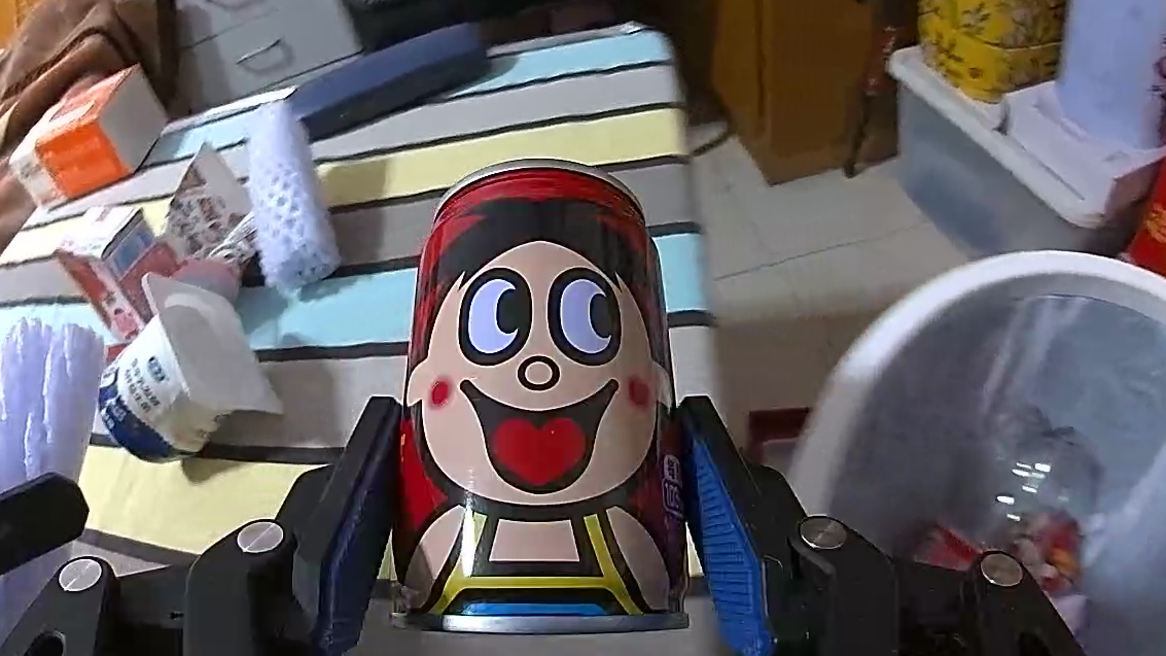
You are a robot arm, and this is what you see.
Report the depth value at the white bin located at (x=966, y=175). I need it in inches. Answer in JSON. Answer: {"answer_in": 28.7}
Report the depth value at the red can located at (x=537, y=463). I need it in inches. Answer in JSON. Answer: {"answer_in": 3.5}
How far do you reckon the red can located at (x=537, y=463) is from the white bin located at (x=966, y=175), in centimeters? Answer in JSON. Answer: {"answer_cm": 89.7}
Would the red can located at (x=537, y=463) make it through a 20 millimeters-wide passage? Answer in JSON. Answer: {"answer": false}
